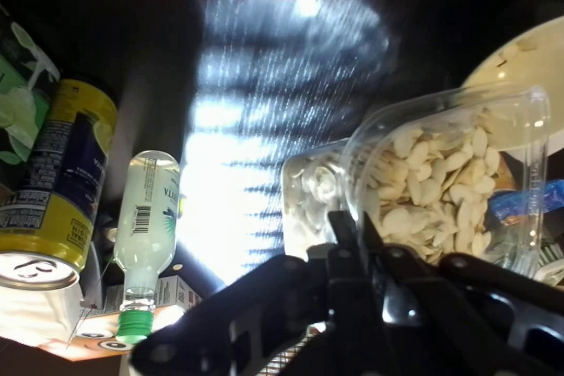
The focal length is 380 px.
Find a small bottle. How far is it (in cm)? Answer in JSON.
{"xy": [144, 246], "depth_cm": 31.3}
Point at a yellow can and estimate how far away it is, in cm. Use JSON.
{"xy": [31, 248], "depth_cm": 21.6}
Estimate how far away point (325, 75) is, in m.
0.31
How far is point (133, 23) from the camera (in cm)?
26.3
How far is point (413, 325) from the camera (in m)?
0.10
